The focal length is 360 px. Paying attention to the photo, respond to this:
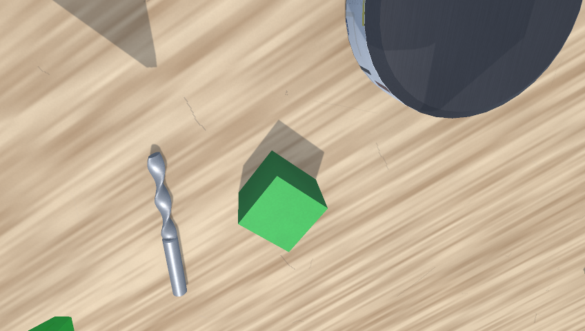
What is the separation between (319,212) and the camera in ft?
0.54

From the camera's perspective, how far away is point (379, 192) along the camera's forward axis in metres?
0.20

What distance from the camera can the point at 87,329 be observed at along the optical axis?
21.1 cm

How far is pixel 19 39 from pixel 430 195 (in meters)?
0.21

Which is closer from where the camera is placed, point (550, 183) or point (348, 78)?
point (348, 78)

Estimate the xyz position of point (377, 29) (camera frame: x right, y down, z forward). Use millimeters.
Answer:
(30, -48, 128)

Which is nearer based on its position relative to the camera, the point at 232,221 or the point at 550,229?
the point at 232,221

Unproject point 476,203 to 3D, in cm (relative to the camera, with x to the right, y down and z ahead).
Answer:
(10.7, 2.2, 20.9)

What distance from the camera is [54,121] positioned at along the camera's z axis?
160 mm

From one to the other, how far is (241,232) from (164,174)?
2.07 inches

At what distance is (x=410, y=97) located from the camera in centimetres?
14.0

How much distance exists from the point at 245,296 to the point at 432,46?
0.17 metres

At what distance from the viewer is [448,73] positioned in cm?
13.7

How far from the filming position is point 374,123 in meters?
0.18

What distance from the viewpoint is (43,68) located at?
15.0cm

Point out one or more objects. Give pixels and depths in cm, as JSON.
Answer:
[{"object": "block", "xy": [280, 202], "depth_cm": 15.8}, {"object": "can", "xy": [457, 49], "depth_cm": 13.3}]

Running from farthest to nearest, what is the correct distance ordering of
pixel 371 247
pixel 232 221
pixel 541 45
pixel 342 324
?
pixel 342 324, pixel 371 247, pixel 232 221, pixel 541 45

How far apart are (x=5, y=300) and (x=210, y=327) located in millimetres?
112
